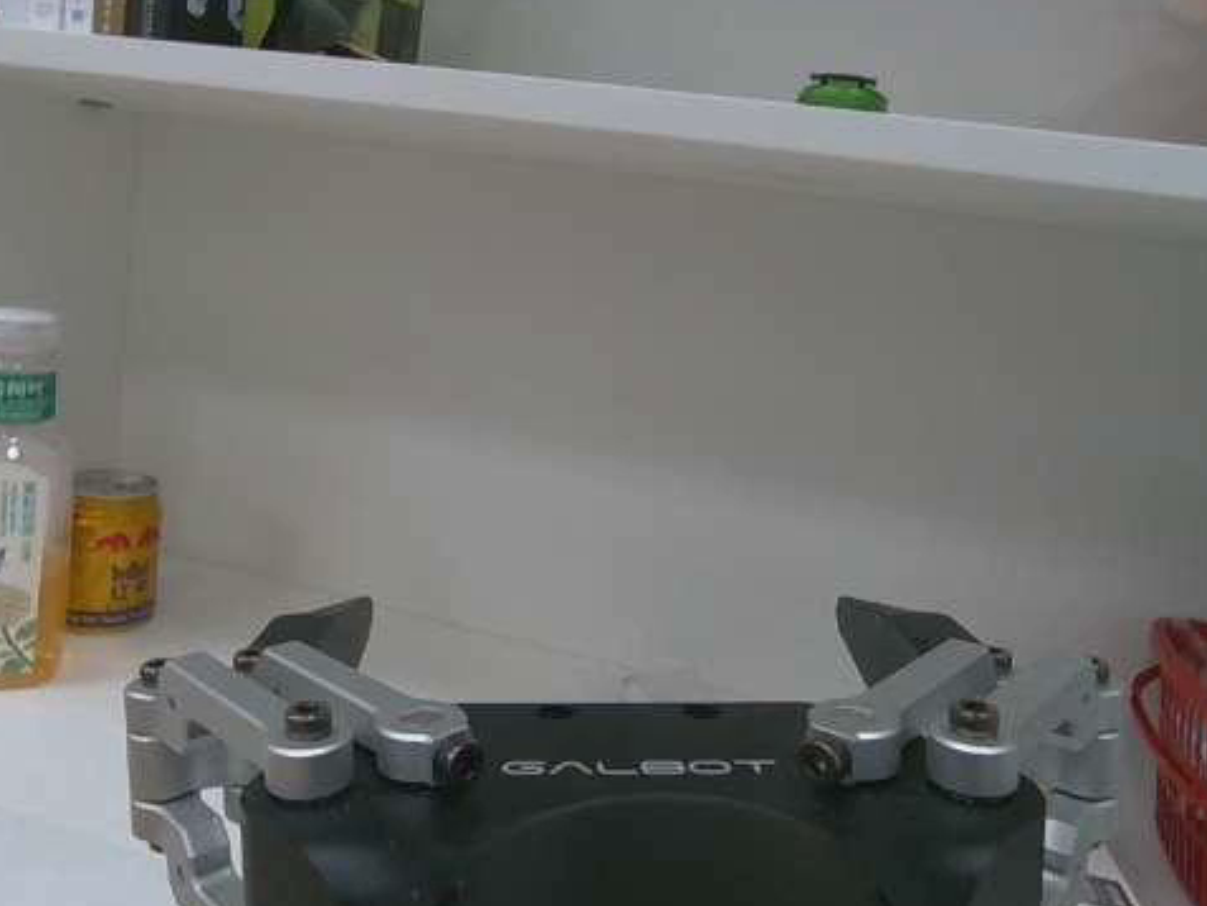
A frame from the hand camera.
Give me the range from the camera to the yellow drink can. 0.600 meters
